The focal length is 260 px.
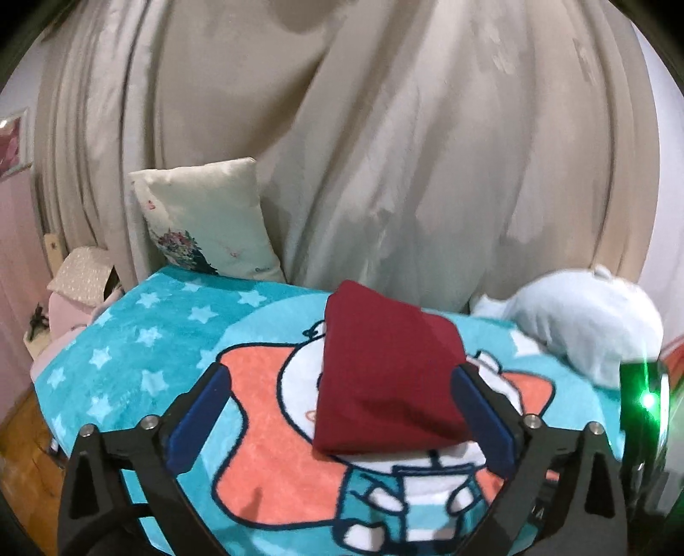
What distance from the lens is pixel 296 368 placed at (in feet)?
1.170

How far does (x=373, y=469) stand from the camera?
0.231m

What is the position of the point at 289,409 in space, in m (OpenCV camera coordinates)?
(-0.064, 0.149, 0.296)

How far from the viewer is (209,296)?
0.484 m

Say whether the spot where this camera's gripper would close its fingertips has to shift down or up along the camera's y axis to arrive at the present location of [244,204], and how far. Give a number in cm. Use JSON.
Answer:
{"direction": "up", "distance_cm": 17.6}

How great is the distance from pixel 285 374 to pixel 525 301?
18.20 inches

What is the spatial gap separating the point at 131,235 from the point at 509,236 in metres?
0.876

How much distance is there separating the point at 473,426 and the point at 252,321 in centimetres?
40.7

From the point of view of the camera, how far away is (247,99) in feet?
1.294

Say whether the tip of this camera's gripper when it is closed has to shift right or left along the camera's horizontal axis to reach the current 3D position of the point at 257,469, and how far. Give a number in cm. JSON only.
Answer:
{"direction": "left", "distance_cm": 8.9}

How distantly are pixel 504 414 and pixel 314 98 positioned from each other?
18.79 inches

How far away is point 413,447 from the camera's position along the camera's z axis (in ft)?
0.765

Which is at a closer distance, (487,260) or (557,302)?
(557,302)

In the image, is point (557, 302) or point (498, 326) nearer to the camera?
point (557, 302)

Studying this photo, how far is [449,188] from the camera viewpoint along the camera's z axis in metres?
0.410

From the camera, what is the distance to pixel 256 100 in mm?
395

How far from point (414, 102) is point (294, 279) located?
455mm

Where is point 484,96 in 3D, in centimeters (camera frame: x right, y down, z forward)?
(24.3, -32.5, 30.7)

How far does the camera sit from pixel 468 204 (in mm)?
413

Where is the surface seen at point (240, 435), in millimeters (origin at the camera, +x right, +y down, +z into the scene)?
(-117, 171, 254)

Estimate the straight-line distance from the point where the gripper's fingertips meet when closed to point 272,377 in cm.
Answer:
24.5

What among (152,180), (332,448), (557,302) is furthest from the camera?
(152,180)

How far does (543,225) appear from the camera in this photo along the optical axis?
39.7 centimetres

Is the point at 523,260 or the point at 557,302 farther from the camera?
the point at 523,260

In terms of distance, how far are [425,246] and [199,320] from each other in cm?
44.0

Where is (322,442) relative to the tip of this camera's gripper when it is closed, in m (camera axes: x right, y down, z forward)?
(-0.020, 0.128, 0.111)

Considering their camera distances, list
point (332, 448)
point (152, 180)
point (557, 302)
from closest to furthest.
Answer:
point (332, 448) < point (557, 302) < point (152, 180)
